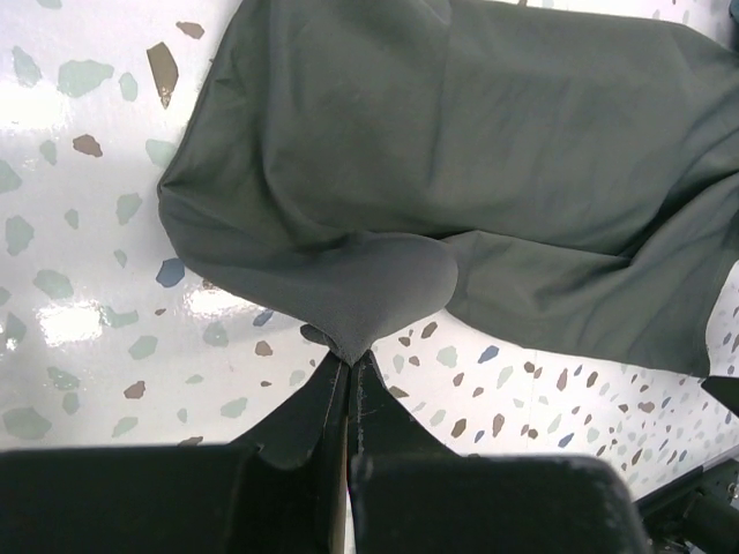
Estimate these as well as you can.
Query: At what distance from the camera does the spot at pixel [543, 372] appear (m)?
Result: 0.366
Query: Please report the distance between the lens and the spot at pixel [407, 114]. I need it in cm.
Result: 24.9
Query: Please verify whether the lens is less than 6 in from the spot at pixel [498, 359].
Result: no
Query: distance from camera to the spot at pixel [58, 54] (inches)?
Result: 7.1
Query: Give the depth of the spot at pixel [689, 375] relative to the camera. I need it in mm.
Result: 450
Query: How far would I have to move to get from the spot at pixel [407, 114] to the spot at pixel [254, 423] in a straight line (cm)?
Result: 19.6
